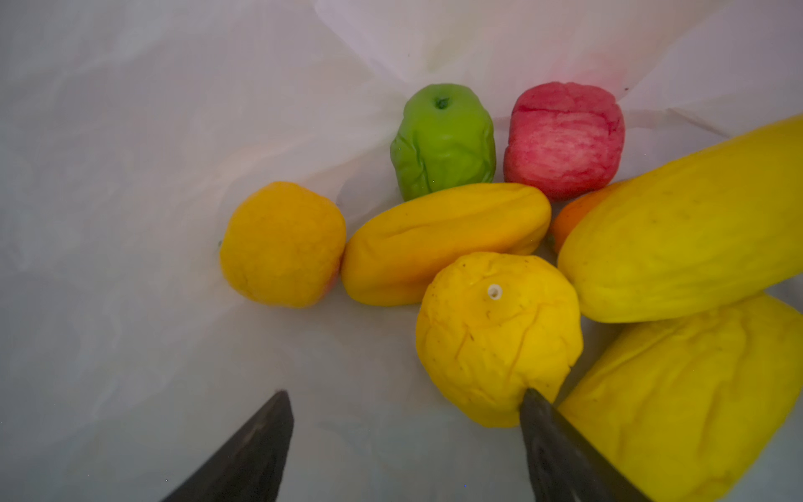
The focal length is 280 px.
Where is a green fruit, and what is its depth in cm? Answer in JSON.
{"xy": [441, 147], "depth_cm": 16.5}
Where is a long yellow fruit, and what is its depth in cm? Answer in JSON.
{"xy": [692, 237], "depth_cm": 9.6}
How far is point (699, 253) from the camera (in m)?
0.095
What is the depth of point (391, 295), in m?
0.154
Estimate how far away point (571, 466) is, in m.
0.065
